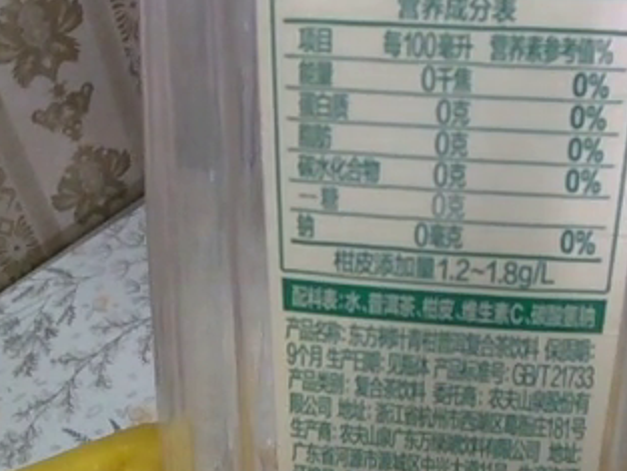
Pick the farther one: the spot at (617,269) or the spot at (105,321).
Comparing how far the spot at (617,269) and the spot at (105,321) are from the camera, the farther is the spot at (105,321).

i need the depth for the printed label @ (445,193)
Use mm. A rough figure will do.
In camera coordinates, the printed label @ (445,193) has a depth of 72 mm.

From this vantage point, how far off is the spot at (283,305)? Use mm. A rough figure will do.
The spot at (283,305) has a depth from the camera of 79 mm.

